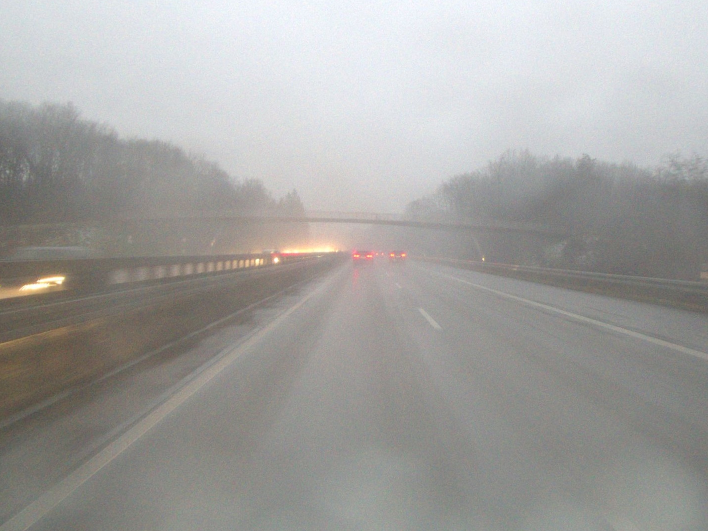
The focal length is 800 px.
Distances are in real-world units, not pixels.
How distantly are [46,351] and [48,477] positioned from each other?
5354 millimetres

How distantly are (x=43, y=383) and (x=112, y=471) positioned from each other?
2.56 metres

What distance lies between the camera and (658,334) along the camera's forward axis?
1484cm

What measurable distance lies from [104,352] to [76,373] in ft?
5.97

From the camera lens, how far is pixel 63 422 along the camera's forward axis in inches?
288

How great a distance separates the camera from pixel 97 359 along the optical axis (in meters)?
9.68

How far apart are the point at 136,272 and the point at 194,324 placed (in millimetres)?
1355

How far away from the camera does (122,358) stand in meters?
10.2

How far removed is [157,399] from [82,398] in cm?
71

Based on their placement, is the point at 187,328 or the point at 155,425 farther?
the point at 187,328

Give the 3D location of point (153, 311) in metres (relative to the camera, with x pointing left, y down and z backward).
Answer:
(3.91, 0.86, -15.89)

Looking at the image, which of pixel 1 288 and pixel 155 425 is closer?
pixel 155 425

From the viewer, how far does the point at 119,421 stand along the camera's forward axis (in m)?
7.67

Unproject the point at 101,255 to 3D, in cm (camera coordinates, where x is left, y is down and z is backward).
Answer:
(600, -23, -1939)

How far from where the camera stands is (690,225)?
75.5 feet

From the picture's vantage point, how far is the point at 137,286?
1473 centimetres

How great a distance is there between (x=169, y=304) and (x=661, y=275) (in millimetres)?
14216

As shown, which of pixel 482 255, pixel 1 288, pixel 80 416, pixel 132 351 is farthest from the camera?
pixel 482 255

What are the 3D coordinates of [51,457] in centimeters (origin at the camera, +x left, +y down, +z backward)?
(222, 134, -604)

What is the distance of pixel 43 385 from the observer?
25.8 feet

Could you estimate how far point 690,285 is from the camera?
2307 cm

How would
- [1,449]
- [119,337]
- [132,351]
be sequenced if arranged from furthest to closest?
[119,337]
[132,351]
[1,449]

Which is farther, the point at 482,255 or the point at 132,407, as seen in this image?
the point at 482,255
